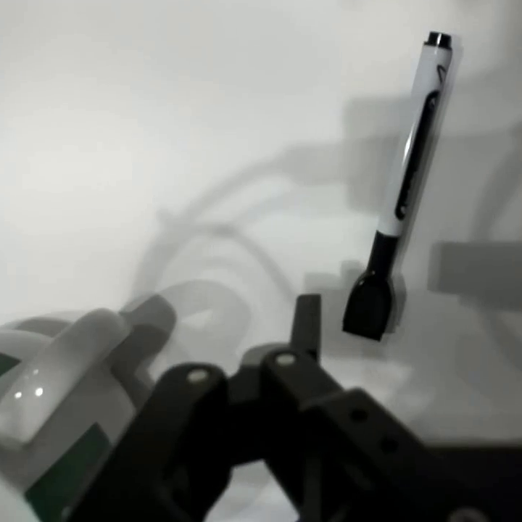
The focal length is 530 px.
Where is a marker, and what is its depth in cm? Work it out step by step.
Position in the image: (369, 305)
Opposite edges: (361, 335), (444, 34)
Size in pixels = √((444 - 361)² + (335 - 34)²) = 312 px
Physical size ≈ 12.2 cm
Depth = focal length · physical size / size in pixels = 530 · 12.2 / 312 = 20.7 cm
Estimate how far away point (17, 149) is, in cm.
23.2
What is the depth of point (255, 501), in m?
0.276
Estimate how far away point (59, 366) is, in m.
0.178
